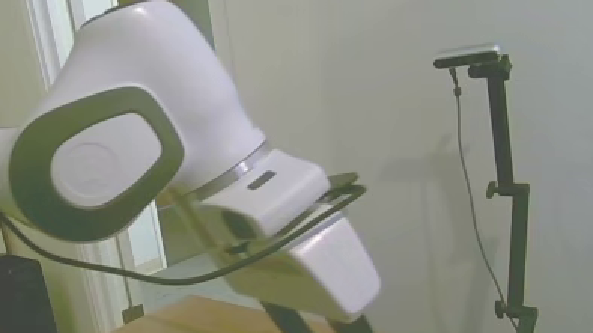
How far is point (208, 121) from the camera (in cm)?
41.6
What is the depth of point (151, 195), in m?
0.394
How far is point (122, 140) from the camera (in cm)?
37.3
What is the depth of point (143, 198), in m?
0.389
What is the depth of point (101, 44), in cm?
39.2
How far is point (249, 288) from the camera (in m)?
0.529
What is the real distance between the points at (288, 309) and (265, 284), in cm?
6.3
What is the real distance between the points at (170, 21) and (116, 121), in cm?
8.6
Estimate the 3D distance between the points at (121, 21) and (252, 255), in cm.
19.9
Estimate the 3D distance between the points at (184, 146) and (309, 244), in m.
0.107
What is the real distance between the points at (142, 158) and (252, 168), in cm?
8.4
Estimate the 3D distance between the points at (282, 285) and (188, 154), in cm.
12.7
